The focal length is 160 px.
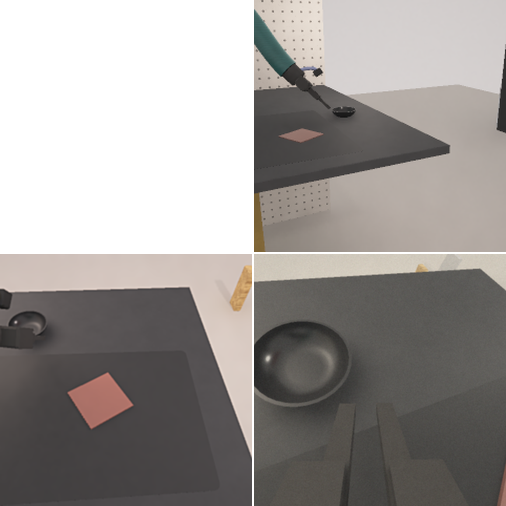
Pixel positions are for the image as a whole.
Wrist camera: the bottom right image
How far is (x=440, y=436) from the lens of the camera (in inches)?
7.49

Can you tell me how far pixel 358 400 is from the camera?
18.0 centimetres

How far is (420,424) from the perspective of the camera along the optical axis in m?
0.189

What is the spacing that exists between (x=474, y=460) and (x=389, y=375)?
12.1 centimetres

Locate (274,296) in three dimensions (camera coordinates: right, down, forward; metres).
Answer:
(-0.153, -0.121, 0.206)

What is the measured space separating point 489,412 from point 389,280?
0.866 ft

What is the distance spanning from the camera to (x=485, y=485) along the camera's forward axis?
182mm

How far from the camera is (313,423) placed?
158 millimetres

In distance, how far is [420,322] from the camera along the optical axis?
0.262 metres

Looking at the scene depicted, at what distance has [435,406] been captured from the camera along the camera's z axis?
0.667 ft

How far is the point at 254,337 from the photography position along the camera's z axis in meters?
0.174

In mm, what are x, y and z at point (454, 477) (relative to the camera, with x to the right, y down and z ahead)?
(69, 90, 177)

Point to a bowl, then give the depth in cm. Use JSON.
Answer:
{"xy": [297, 363], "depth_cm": 17.3}
